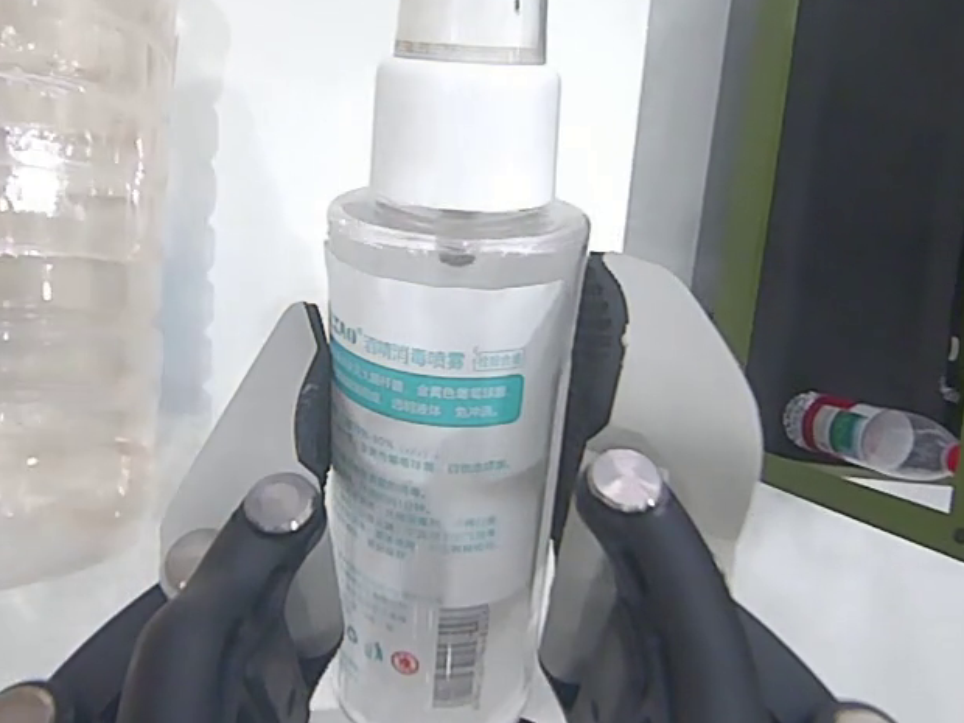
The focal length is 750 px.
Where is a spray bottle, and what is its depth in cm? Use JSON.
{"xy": [462, 199], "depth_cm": 9.9}
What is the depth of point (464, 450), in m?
0.105
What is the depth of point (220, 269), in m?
0.198
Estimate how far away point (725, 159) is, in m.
0.909
